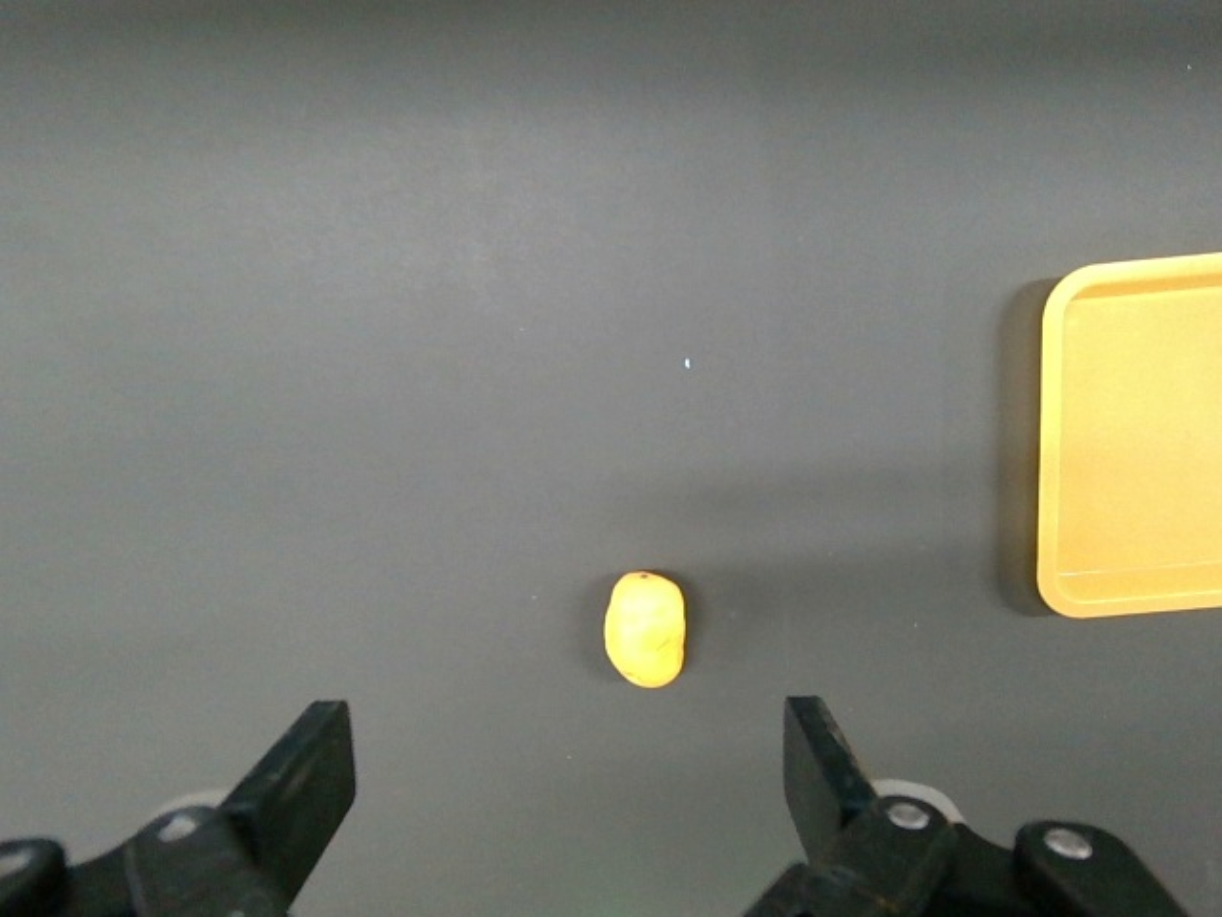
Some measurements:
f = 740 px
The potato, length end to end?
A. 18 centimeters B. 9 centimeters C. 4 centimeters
B
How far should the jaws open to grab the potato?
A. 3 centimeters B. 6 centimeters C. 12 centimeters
B
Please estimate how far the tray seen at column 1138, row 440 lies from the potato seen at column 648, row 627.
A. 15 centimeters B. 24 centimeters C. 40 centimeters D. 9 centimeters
C
